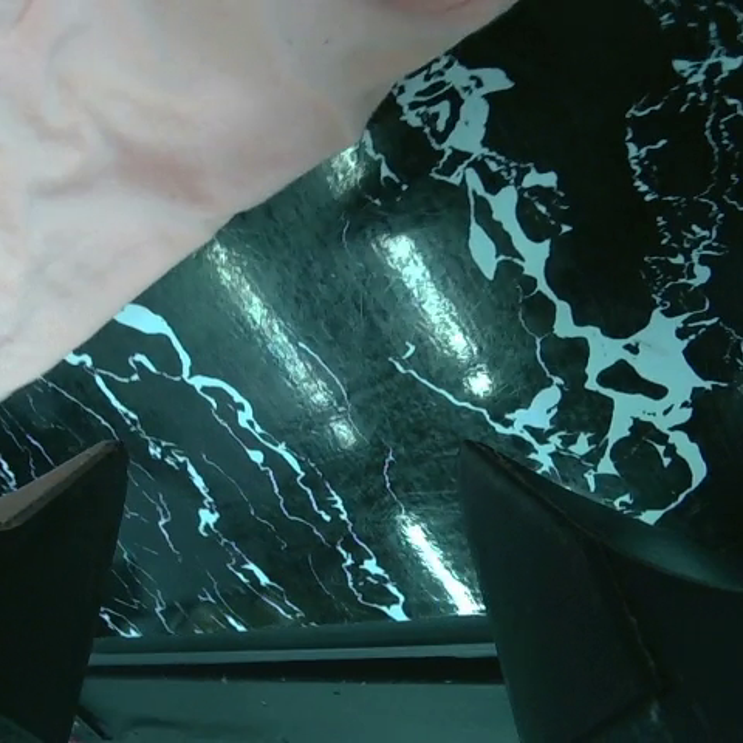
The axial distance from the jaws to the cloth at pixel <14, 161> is 0.11 m.
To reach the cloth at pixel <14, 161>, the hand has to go left.
